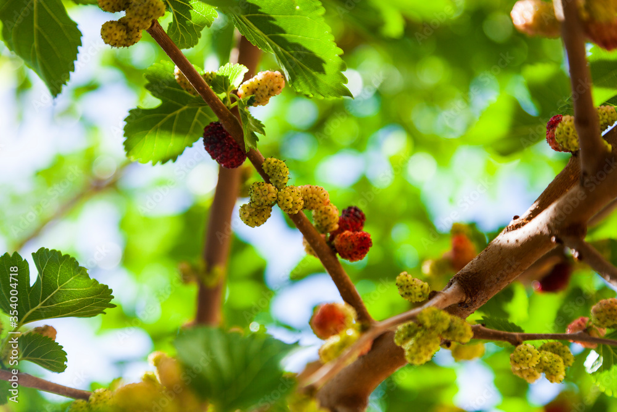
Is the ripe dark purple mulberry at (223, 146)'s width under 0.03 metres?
yes
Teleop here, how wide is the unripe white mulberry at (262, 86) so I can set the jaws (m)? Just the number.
0.014
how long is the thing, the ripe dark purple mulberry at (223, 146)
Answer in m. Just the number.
0.023
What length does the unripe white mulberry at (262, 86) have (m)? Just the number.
0.021
